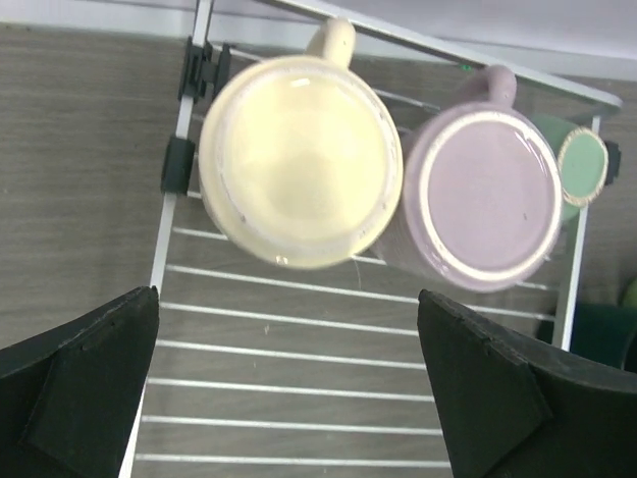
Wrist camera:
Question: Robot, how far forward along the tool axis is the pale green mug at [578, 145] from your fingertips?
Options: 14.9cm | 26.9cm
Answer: 14.9cm

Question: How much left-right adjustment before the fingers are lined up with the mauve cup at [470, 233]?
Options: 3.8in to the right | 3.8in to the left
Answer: 3.8in to the right

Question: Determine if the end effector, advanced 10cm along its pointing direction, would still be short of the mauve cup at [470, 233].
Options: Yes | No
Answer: No

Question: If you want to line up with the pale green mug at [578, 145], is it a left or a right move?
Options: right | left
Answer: right

